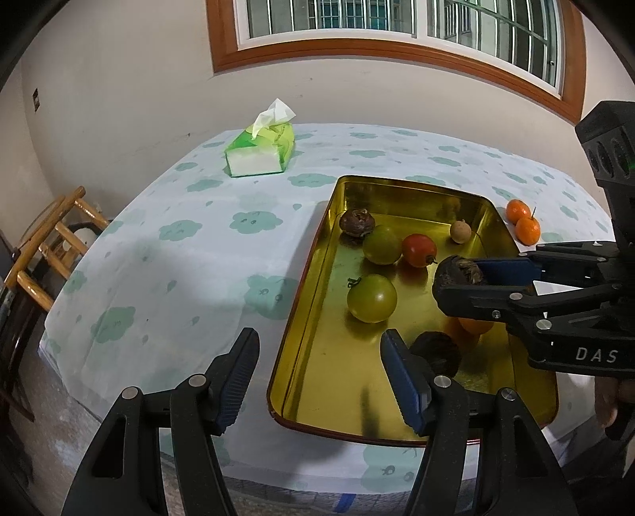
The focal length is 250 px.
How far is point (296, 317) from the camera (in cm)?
13.8
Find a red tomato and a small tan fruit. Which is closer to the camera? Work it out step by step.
Red tomato: pixel (418, 249), depth ≈ 20.2 cm
Small tan fruit: pixel (460, 231), depth ≈ 22.5 cm
Comparison: 20.2 < 22.5
Closer to the camera: red tomato
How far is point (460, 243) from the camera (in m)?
0.237
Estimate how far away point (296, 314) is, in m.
0.137
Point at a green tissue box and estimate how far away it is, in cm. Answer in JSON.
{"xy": [260, 153], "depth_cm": 34.3}
